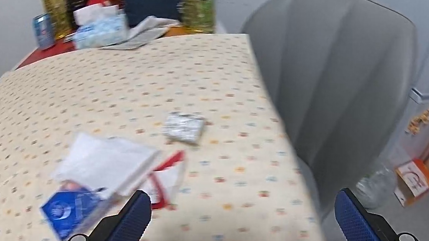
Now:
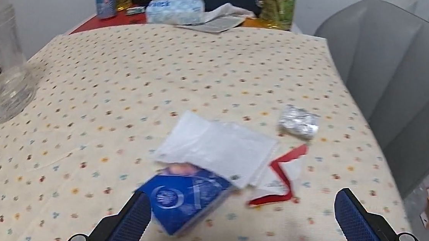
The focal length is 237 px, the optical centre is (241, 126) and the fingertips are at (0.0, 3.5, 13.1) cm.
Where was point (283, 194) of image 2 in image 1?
[156, 202]
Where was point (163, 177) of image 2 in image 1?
[60, 193]
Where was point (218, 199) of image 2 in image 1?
[97, 209]
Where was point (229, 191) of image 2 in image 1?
[108, 202]
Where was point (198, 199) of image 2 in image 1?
[80, 210]
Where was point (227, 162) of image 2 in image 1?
[100, 176]
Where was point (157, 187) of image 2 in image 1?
[54, 202]
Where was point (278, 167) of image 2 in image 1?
[154, 176]
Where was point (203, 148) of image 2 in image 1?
[86, 165]
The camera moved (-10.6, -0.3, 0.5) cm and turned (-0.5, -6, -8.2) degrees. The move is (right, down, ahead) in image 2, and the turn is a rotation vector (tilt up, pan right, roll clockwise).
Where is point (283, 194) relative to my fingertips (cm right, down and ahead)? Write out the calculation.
Same point in image 1: (156, 202)
Lens distortion: too large to triangulate
Depth by eye: about 20.8 cm
Right of the camera: about 3.8 cm
Down from the camera: about 6.2 cm
Offset = (right, down, depth) - fingertips = (3.8, 6.2, 20.8) - (0.0, 3.5, 13.1) = (3.8, 2.7, 7.7) cm
Between the fingers? no
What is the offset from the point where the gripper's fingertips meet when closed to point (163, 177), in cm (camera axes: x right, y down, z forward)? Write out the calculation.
Same point in image 1: (60, 193)
Lens distortion: too large to triangulate
Depth by eye: about 19.4 cm
Right of the camera: about -6.7 cm
Down from the camera: about 4.4 cm
Offset = (right, down, depth) - fingertips = (-6.7, 4.4, 19.4) - (0.0, 3.5, 13.1) = (-6.7, 0.9, 6.3) cm
Between the fingers? no
